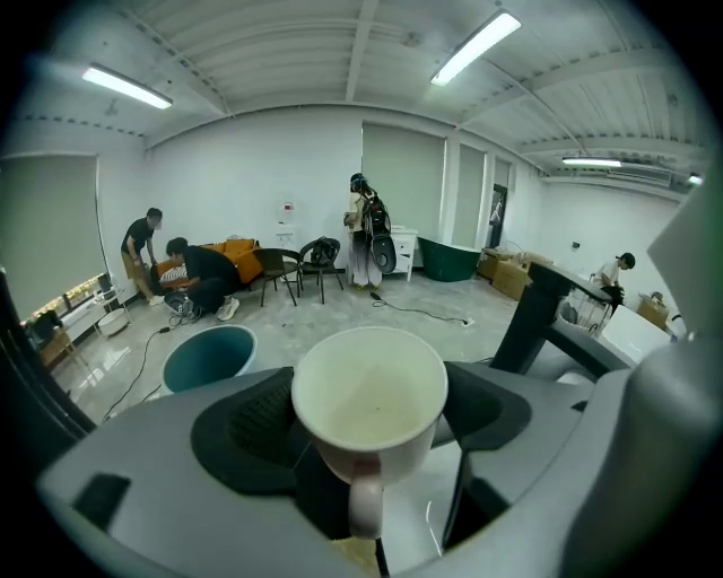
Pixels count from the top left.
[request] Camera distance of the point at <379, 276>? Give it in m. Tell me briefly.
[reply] That's 2.16 m.
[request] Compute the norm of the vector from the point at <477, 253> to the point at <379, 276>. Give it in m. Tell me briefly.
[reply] Approximately 1.71 m.
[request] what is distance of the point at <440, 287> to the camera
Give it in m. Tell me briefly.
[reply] Maybe 2.38 m.
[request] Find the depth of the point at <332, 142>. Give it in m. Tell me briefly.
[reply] Maybe 1.97 m.
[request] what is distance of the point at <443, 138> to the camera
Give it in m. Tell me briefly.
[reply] About 2.24 m from the camera.
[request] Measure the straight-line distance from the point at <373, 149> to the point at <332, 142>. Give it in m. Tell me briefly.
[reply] roughly 0.62 m
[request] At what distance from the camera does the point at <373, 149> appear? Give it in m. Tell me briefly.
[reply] I'd estimate 2.18 m.
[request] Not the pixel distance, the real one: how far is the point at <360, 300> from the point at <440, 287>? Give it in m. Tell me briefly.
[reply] They're about 1.23 m apart.
